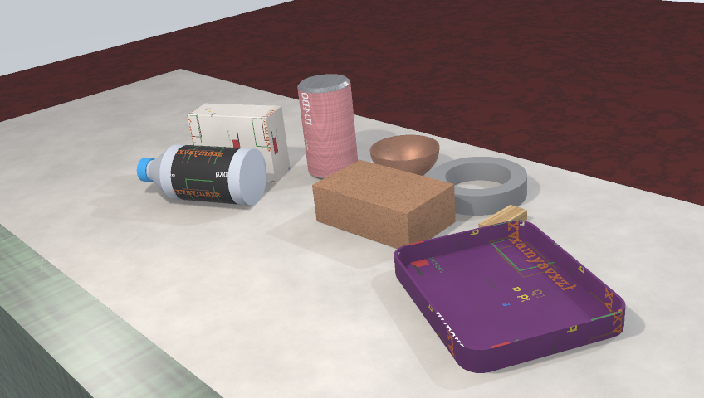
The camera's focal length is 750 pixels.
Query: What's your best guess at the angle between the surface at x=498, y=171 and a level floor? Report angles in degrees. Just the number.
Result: 90
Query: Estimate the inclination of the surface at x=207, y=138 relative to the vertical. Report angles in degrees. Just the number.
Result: 0
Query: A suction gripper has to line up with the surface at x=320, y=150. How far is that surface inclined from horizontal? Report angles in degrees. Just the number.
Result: 90
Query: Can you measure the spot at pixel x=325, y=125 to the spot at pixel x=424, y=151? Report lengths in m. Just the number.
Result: 0.14
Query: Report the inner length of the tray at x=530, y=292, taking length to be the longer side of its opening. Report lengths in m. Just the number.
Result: 0.18
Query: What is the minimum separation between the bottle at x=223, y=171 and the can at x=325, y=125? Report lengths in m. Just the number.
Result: 0.06
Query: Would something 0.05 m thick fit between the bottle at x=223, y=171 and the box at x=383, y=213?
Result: Yes.
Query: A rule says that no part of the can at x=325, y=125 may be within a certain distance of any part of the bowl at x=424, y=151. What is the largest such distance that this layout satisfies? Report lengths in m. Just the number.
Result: 0.02
